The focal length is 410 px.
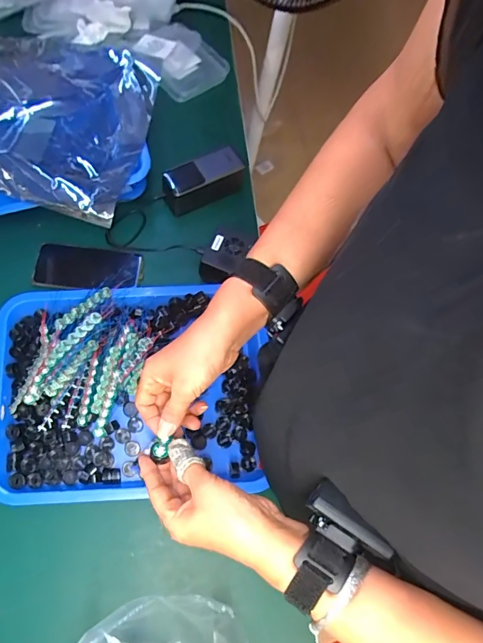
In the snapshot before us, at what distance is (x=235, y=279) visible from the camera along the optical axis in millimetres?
385

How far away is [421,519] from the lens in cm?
23.8

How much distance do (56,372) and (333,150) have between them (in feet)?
1.30

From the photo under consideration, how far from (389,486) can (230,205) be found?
1.882 feet

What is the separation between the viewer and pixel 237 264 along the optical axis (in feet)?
2.05

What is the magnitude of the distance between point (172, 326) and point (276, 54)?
73.6 centimetres

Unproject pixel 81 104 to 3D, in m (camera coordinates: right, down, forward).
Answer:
(-0.246, -0.309, 0.635)

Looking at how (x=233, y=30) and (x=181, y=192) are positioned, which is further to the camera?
(x=233, y=30)

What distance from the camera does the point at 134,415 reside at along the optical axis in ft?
1.75

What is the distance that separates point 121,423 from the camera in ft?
1.72

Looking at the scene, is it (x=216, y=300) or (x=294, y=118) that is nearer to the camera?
(x=216, y=300)

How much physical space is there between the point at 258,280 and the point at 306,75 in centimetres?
156.7

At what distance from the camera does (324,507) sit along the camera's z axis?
31.8cm

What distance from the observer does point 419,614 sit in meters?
0.25

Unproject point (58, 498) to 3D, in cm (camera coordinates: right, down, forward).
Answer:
(-22.9, 22.4, 44.5)

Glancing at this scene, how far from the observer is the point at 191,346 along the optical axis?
368mm

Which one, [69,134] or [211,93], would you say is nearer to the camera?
[69,134]

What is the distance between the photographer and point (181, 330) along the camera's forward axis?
0.60m

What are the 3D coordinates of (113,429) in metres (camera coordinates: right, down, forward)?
(-0.178, 0.152, 0.515)

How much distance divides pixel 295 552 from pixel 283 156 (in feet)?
5.53

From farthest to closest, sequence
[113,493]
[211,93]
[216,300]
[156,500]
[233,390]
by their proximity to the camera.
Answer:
1. [211,93]
2. [233,390]
3. [113,493]
4. [216,300]
5. [156,500]

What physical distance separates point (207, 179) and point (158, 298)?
21.6 centimetres

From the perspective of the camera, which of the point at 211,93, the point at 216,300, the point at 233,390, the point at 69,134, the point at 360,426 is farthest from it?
the point at 211,93
